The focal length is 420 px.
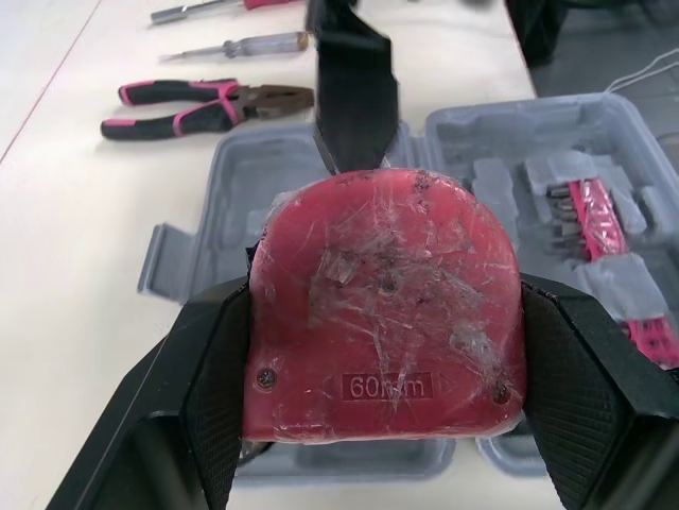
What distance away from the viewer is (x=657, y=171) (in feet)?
0.702

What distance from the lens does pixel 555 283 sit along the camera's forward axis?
0.299 feet

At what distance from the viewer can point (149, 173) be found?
0.928 feet

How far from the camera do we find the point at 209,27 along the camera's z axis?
37.8cm

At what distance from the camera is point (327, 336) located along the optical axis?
0.282 feet

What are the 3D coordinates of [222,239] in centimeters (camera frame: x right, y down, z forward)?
(-6.5, -0.8, 23.3)

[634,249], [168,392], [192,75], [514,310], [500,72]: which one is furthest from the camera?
[192,75]

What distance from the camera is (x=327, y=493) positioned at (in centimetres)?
16.7

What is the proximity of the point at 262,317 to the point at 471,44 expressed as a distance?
31.2 centimetres

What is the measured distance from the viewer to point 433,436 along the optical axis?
0.271 feet

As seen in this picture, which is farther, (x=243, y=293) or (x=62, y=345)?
(x=62, y=345)

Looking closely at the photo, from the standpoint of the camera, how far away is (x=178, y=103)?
0.320 m

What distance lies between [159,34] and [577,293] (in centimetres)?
42.5

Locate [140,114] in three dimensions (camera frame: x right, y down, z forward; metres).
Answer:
(-0.154, -0.107, 0.321)

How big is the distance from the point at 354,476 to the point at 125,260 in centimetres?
17.7

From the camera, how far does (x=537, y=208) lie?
0.221 metres

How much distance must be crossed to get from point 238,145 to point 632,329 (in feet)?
0.754

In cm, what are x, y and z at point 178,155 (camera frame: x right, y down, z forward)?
(-11.2, -6.8, 28.9)

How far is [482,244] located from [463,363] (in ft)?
0.083

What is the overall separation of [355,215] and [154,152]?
0.823ft

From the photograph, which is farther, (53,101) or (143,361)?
(53,101)

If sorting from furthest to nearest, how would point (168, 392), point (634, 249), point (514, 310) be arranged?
point (634, 249) → point (514, 310) → point (168, 392)

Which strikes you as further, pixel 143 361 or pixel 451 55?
pixel 451 55
